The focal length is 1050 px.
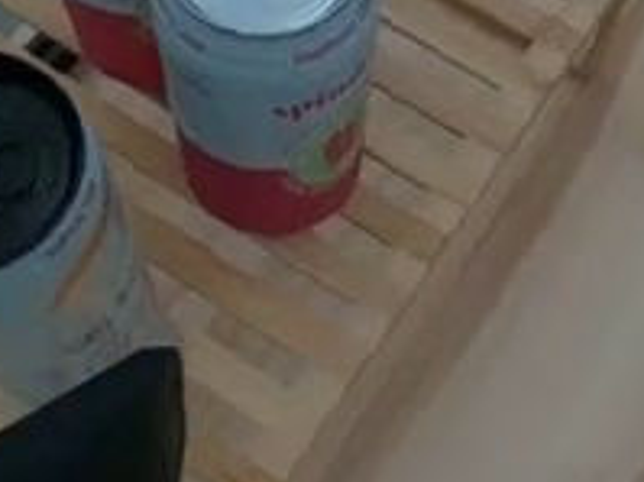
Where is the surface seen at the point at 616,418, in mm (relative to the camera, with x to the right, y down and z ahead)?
(151, 91, 528)

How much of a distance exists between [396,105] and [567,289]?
0.195 meters

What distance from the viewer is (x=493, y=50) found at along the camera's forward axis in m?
0.417

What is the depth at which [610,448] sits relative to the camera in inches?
20.55

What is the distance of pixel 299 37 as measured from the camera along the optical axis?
0.279m

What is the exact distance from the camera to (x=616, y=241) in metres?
0.566

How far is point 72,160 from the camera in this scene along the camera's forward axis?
22.7cm

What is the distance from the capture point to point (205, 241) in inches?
15.08

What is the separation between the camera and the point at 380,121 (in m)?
0.403

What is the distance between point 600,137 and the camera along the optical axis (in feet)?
1.934

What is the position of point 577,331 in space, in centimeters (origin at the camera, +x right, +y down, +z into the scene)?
(13.6, 4.8, 54.5)

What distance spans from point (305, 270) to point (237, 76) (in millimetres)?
109

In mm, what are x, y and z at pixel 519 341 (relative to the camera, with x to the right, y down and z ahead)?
(104, 52, 543)

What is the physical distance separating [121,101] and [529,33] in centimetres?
16.4

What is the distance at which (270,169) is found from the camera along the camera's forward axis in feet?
1.083
